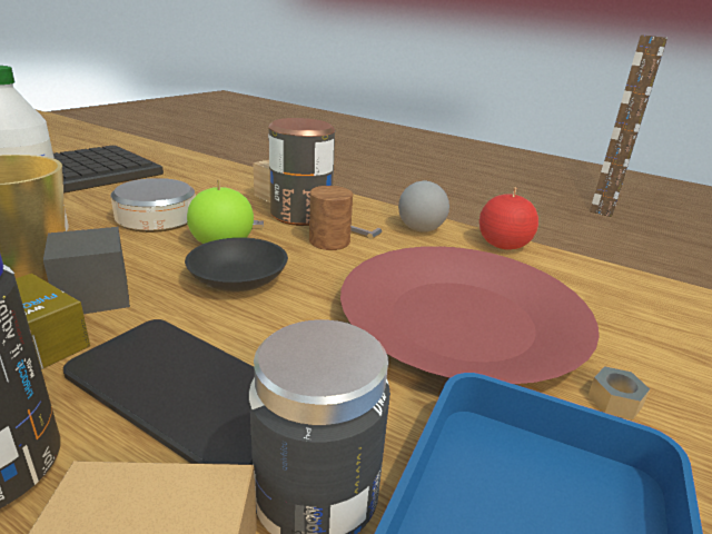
Which is at less depth: the jar near [318, 427] or the can near [298, 166]? Answer in a sentence.
Answer:
That would be the jar.
Is it the case that the nut near [615, 398] is closer to the camera than the bowl near [236, 263]?
Answer:
Yes.
Compare the depth of the spot at [403, 217] and the spot at [126, 172]. Which is farther? Answer in a sentence.
Answer:
The spot at [126, 172] lies farther out.
